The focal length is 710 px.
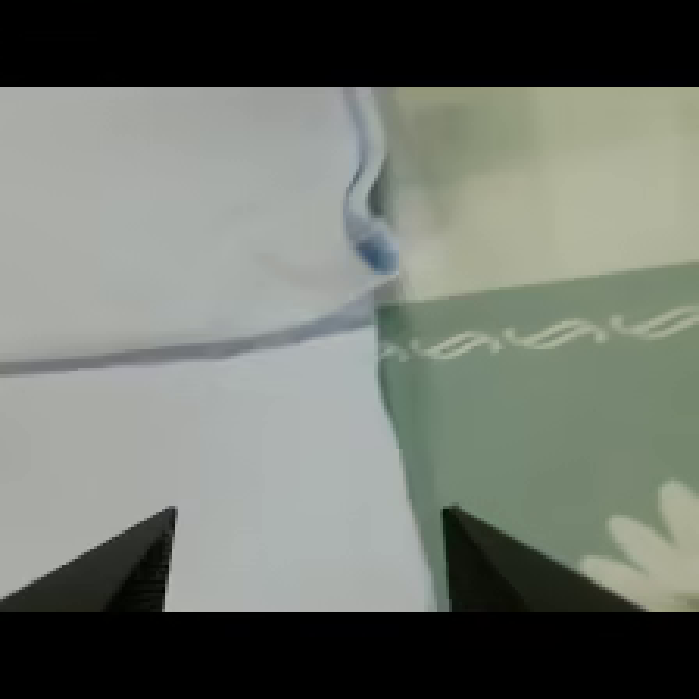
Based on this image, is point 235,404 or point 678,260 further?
point 235,404

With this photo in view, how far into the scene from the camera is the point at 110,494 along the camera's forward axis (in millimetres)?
371

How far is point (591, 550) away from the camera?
0.879 feet

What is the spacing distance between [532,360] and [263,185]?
0.397ft

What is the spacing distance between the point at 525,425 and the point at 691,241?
8.2 centimetres

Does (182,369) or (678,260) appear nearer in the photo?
(678,260)

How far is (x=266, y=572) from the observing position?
342mm

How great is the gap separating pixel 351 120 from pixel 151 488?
201 millimetres

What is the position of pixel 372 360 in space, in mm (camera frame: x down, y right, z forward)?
(-11, 27, 283)

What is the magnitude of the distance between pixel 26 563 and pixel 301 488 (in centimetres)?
19.6

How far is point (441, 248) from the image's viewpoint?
257mm

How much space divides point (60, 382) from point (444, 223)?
209 mm

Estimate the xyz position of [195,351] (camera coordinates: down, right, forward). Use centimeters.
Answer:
(-1.7, -4.8, 31.8)

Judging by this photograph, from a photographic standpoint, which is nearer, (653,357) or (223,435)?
(653,357)

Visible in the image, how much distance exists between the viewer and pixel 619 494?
257 mm

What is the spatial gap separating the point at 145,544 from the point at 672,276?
18.1cm

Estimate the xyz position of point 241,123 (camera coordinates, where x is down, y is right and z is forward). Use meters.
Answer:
(-0.101, -0.024, 0.274)

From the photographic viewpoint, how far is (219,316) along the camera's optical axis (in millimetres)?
305

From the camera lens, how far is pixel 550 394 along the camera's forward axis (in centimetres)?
25.7

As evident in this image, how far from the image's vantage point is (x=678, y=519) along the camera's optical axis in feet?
0.82

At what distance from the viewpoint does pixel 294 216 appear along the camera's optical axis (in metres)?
0.28
